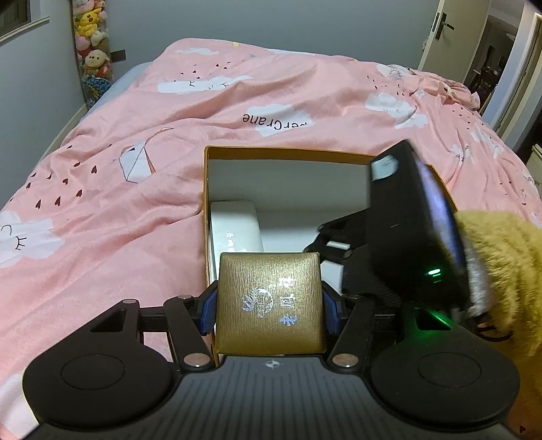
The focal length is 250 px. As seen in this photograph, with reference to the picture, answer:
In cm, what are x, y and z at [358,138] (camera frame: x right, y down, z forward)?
(16.5, -17.1, 44.9)

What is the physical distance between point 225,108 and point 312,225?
11.76 inches

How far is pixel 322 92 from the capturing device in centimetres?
50.3

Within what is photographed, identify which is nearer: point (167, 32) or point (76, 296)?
point (76, 296)

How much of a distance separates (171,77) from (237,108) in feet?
0.961

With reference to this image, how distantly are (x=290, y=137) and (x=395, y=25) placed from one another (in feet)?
5.814

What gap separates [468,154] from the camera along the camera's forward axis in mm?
532

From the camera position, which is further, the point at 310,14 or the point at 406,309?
the point at 310,14

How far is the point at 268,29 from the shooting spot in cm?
134.1

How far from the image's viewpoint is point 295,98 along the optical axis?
0.490 m

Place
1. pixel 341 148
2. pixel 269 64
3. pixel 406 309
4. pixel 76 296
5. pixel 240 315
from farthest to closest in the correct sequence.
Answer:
pixel 269 64, pixel 341 148, pixel 76 296, pixel 240 315, pixel 406 309

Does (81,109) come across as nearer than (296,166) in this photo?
No

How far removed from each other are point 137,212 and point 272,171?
0.162 m

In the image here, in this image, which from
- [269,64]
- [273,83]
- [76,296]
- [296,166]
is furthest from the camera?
[269,64]

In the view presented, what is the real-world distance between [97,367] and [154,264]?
0.583 ft

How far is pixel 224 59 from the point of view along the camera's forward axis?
0.683m

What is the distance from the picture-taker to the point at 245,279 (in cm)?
12.6

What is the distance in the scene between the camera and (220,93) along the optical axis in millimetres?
441

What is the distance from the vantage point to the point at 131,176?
0.297m

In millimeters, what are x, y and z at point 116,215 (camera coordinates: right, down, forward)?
(-185, -15, 260)

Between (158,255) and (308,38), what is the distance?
5.972 ft

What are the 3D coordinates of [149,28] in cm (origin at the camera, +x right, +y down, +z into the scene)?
(-86.1, -139.2, 120.4)

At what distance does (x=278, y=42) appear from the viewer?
1421 millimetres
